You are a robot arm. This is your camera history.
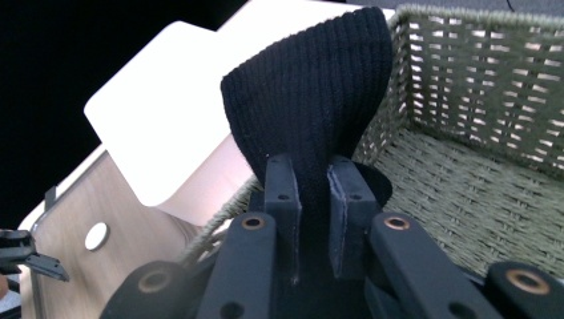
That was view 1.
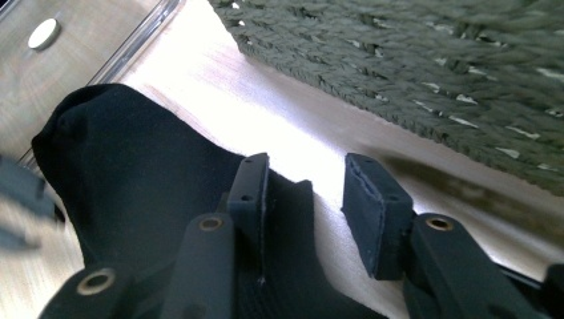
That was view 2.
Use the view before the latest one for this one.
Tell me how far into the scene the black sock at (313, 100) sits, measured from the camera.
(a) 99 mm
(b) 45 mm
(a)

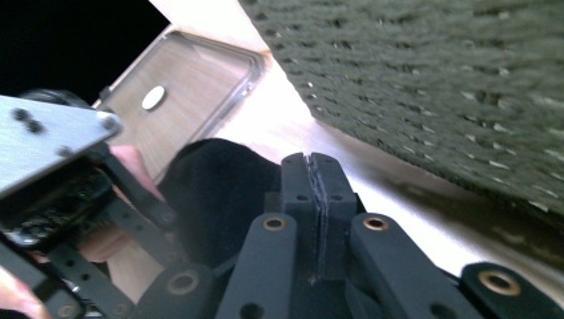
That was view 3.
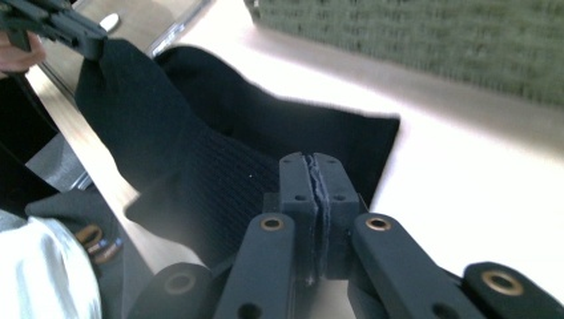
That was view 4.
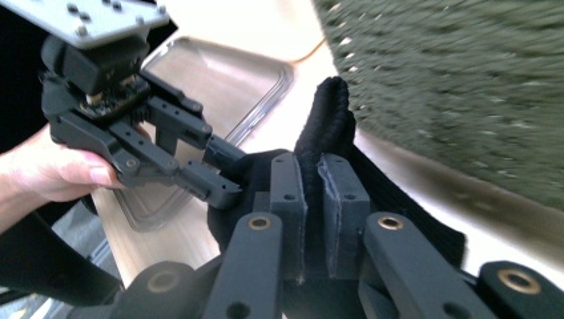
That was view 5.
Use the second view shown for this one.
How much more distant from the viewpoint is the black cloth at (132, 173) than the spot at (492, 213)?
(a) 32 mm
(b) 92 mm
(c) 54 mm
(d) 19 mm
(c)

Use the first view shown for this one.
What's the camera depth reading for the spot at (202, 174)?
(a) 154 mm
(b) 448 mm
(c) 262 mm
(c)

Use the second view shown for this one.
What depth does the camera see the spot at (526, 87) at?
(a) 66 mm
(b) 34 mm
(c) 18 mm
(a)

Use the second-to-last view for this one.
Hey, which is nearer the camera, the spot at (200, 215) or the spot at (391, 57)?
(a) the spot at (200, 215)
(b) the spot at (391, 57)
(a)

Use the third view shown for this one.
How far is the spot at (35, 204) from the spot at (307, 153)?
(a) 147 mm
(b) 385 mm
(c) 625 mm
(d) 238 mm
(a)

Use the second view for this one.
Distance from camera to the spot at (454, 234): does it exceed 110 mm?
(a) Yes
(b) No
(b)

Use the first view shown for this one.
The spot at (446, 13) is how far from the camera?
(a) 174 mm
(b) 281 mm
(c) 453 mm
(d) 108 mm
(a)

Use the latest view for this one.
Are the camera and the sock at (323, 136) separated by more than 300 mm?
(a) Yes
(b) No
(b)

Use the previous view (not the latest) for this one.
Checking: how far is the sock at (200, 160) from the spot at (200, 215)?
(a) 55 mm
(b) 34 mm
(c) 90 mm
(b)

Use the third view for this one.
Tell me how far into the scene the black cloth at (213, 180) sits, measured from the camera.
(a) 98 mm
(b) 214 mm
(b)

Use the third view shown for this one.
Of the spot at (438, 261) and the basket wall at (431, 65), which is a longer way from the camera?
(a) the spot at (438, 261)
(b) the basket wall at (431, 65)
(a)

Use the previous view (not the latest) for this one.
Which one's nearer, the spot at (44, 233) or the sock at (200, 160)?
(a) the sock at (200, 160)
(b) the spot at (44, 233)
(a)

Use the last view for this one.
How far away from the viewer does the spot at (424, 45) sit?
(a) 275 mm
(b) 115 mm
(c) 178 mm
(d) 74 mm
(b)

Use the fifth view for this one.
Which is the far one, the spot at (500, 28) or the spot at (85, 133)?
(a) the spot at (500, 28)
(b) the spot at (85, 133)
(b)

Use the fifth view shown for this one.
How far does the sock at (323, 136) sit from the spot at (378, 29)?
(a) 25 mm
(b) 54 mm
(b)

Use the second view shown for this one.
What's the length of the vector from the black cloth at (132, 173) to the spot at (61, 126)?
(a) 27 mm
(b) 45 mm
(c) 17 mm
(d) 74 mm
(d)

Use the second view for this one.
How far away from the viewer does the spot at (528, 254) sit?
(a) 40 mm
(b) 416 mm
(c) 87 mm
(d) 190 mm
(c)

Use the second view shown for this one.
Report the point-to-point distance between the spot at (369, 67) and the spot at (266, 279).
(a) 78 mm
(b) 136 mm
(a)

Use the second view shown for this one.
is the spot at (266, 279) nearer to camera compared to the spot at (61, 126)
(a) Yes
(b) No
(a)

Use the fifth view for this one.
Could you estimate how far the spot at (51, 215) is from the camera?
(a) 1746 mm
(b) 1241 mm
(b)

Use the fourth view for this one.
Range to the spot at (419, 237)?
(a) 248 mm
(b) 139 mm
(b)

